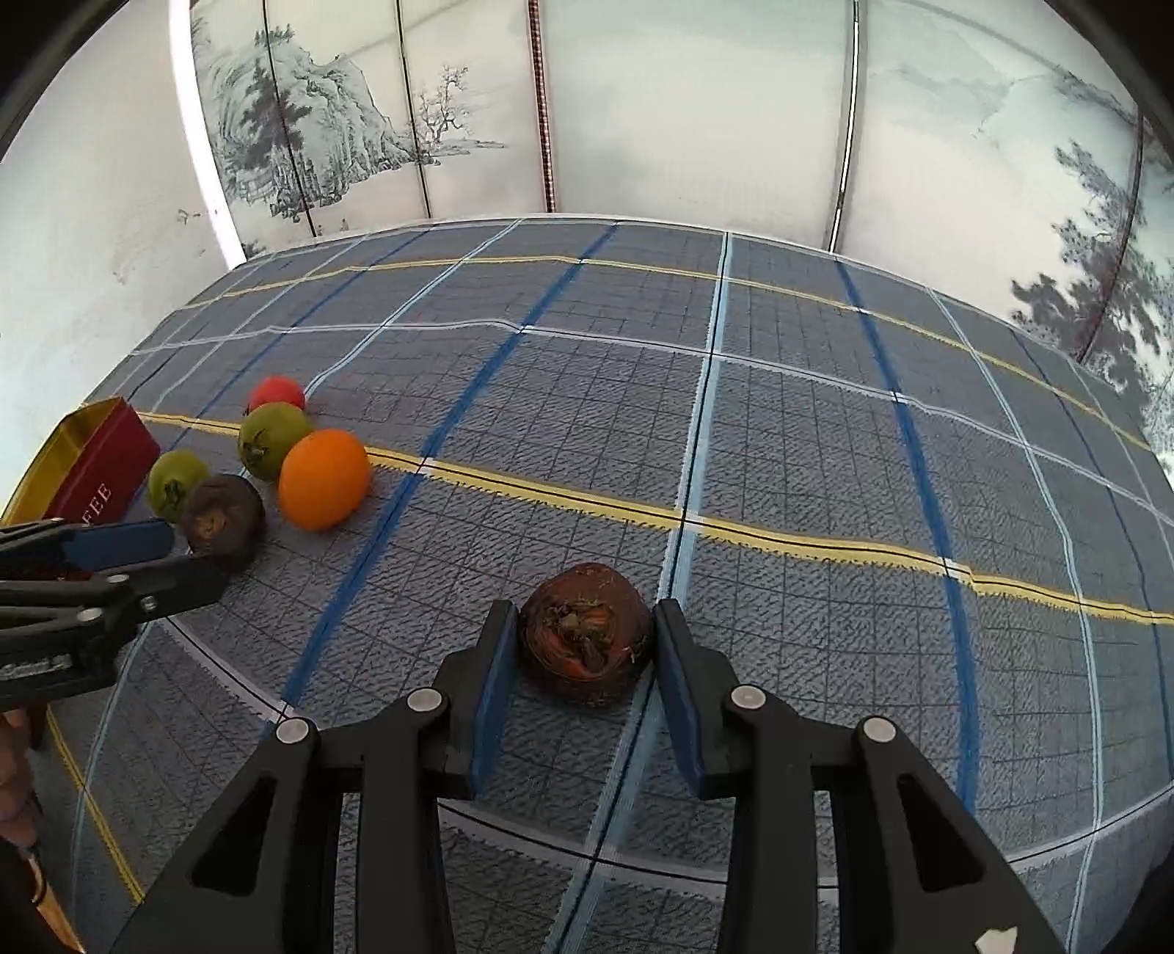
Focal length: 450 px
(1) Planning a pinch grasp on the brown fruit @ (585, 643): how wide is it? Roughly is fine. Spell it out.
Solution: three centimetres
